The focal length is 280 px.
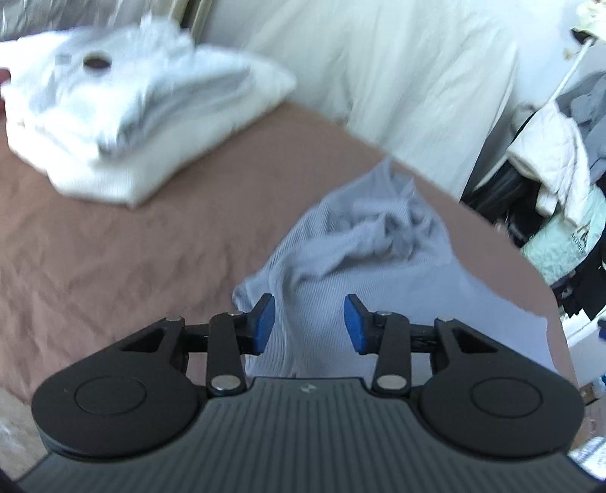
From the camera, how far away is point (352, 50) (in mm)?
615

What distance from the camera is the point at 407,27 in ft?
1.81

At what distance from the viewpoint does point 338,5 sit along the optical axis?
1.817ft

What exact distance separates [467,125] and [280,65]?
1.967 ft

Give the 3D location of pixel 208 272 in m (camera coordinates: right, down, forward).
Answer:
(-0.096, 0.027, 0.268)

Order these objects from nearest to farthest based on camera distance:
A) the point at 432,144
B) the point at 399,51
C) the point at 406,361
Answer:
1. the point at 406,361
2. the point at 399,51
3. the point at 432,144

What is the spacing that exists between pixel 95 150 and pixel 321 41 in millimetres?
666

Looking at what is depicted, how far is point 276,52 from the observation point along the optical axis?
2.179ft

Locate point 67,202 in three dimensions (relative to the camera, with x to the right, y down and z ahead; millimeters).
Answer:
(-258, -45, 225)

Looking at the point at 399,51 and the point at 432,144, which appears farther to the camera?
the point at 432,144

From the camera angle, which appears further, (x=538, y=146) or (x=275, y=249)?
(x=538, y=146)

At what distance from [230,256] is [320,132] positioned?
15.88 inches

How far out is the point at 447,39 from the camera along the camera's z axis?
58.2 cm

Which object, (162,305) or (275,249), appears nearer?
(162,305)

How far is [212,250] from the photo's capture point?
0.940ft

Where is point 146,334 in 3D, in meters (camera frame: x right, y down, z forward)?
(-0.054, 0.030, 0.081)

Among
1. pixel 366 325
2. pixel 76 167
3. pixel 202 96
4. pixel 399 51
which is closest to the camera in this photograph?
pixel 366 325

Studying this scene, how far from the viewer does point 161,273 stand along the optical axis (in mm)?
242

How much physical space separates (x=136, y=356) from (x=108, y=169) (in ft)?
0.80

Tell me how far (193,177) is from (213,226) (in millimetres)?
82

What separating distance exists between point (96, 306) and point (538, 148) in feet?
4.00

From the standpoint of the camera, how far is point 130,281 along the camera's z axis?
0.726 feet

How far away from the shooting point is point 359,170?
546 mm
